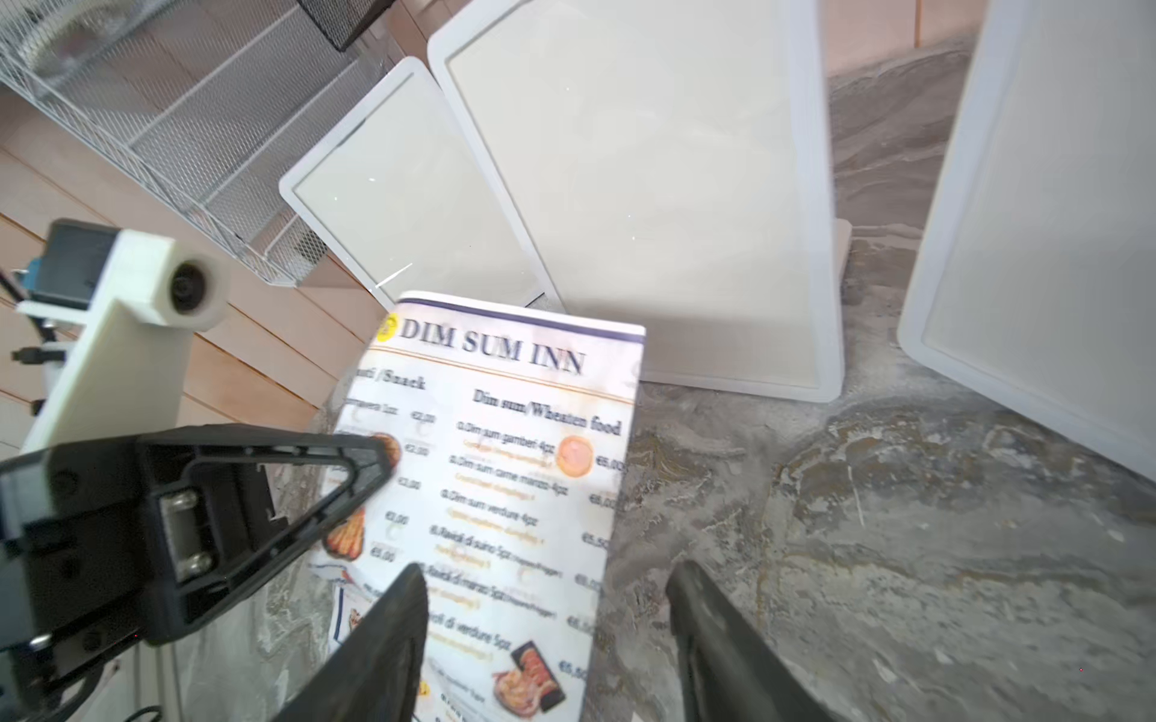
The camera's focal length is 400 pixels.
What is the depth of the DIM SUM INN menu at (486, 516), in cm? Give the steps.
True span ≈ 8.9 cm
Opposite edges: (375, 496), (609, 538)
Apparent span = sqrt((609 - 375)^2 + (538 - 496)^2) = 238 px
Distance from the camera = focal length * true span / apparent span = 400 * 8.9 / 238 = 15.0 cm
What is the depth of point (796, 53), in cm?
14.4
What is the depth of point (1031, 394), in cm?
16.7
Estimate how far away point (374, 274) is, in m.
0.39
